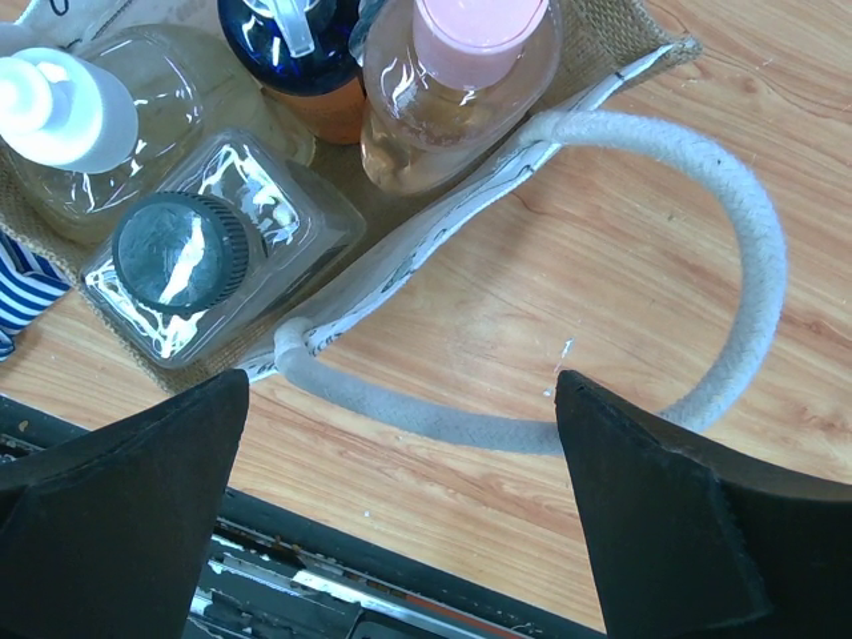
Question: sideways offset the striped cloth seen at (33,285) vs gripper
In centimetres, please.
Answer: Should be 23.1 cm to the left.

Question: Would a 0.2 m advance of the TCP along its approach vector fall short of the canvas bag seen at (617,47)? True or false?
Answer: False

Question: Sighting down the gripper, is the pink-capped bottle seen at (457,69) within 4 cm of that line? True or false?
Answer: False

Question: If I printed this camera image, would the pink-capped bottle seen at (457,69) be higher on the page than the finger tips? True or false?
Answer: True.

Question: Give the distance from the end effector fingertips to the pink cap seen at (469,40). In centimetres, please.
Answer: roughly 8.9 cm

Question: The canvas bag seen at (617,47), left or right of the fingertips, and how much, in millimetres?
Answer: My estimate is 74 mm to the right.

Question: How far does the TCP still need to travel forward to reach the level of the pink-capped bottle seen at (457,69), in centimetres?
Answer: Close to 4.6 cm.

